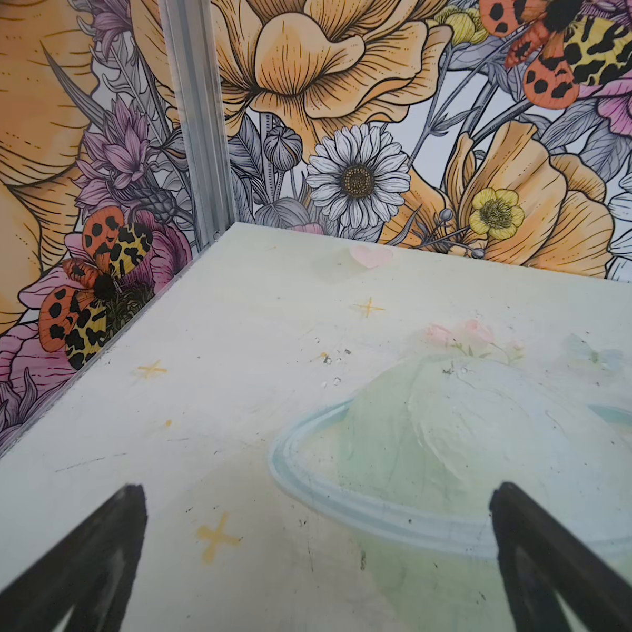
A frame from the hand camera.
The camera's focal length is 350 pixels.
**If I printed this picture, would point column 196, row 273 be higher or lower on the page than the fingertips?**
Higher.

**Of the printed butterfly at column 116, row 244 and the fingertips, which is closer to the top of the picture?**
The printed butterfly at column 116, row 244.

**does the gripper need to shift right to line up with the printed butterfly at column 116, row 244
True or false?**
False.

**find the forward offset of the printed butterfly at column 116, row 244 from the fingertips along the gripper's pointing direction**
27.4cm.

